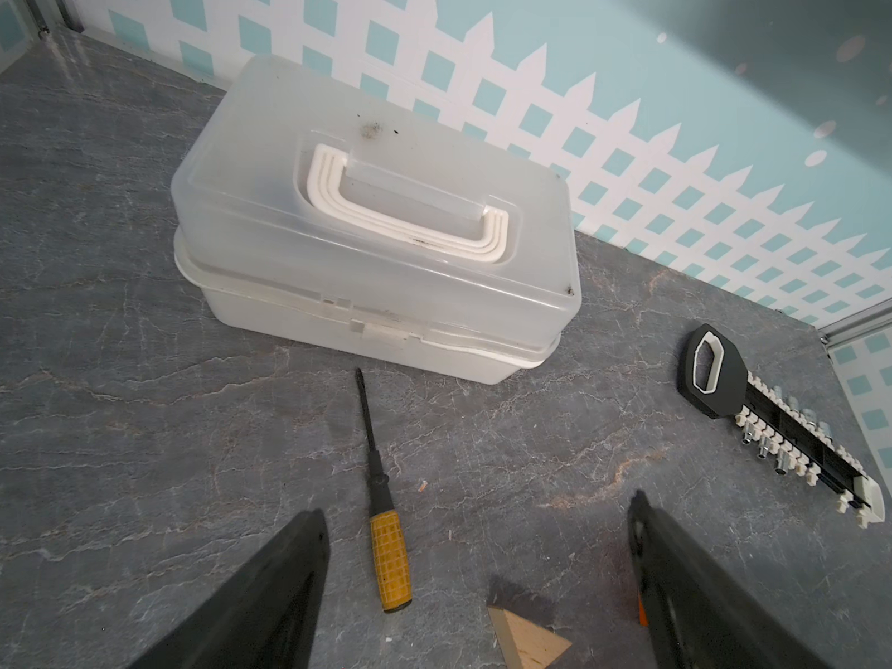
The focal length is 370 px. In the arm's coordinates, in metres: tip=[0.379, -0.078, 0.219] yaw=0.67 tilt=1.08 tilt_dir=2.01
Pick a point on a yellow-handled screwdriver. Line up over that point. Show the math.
Yellow-handled screwdriver: at (389, 544)
Spot straight below the gripper: (356, 563)
Error right in the picture ≈ 0.017 m
Error up in the picture ≈ 0.009 m
Picture right, in the arm's axes = (cos(yaw), sin(yaw)) = (cos(0.67), sin(0.67)) = (0.784, 0.621)
Picture up, in the arm's axes = (-sin(yaw), cos(yaw)) = (-0.621, 0.784)
Move = error right × picture right + error up × picture up = 0.017 × (0.784, 0.621) + 0.009 × (-0.621, 0.784) = (0.008, 0.018) m
New position = tip + move = (0.379, -0.078) + (0.008, 0.018) = (0.387, -0.060) m
Length of the move = √(0.008² + 0.018²) = 0.01970 m
Lined up already (within 0.02 m)? 0.01970 < 0.02, so yes
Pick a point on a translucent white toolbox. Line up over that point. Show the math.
Translucent white toolbox: at (371, 235)
Spot straight below the gripper: (356, 563)
Error right in the picture ≈ -0.034 m (measured in the arm's xy plane; from this camera angle, the point appears right of the landing spot)
Error up in the picture ≈ 0.150 m
Picture right, in the arm's axes = (cos(yaw), sin(yaw)) = (cos(0.67), sin(0.67)) = (0.784, 0.621)
Picture up, in the arm's axes = (-sin(yaw), cos(yaw)) = (-0.621, 0.784)
Move = error right × picture right + error up × picture up = -0.034 × (0.784, 0.621) + 0.150 × (-0.621, 0.784) = (-0.120, 0.096) m
New position = tip + move = (0.379, -0.078) + (-0.120, 0.096) = (0.259, 0.018) m
Length of the move = √((-0.120)² + 0.096²) = 0.154 m
Lined up already (within 0.02 m)? 0.154 ≥ 0.02, so no
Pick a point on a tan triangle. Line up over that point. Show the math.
Tan triangle: at (531, 646)
Spot straight below the gripper: (356, 563)
Error right in the picture ≈ 0.117 m
Error up in the picture ≈ -0.046 m
Picture right, in the arm's axes = (cos(yaw), sin(yaw)) = (cos(0.67), sin(0.67)) = (0.784, 0.621)
Picture up, in the arm's axes = (-sin(yaw), cos(yaw)) = (-0.621, 0.784)
Move = error right × picture right + error up × picture up = 0.117 × (0.784, 0.621) + (-0.046) × (-0.621, 0.784) = (0.120, 0.037) m
New position = tip + move = (0.379, -0.078) + (0.120, 0.037) = (0.499, -0.041) m
Length of the move = √(0.120² + 0.037²) = 0.126 m
Lined up already (within 0.02 m)? 0.126 ≥ 0.02, so no
